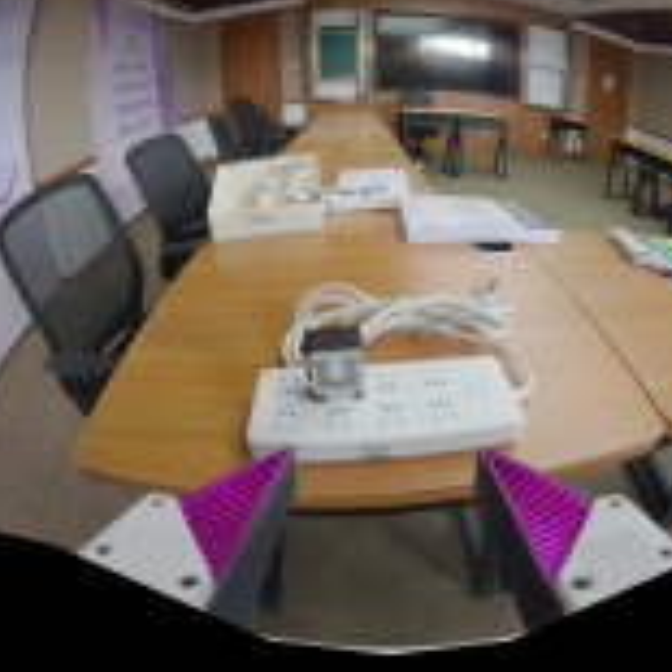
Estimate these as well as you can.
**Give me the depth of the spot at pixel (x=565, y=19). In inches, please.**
Roughly 138.4 inches

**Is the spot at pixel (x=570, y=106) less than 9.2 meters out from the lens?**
Yes

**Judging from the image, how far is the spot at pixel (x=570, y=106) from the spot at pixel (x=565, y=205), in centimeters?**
Roughly 346.0 centimeters

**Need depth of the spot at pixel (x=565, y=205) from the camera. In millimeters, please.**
Roughly 2994 millimeters

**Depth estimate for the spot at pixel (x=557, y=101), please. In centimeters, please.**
Roughly 451.3 centimeters

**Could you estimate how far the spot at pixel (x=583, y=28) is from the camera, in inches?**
Roughly 142.2 inches

